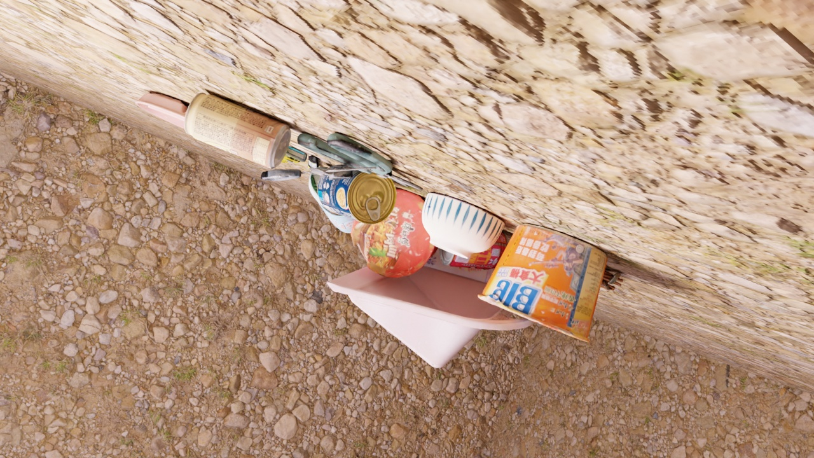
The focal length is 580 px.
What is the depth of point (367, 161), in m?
0.688
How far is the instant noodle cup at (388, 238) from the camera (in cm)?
95.2
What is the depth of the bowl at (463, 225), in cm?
81.8
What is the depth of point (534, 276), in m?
0.696
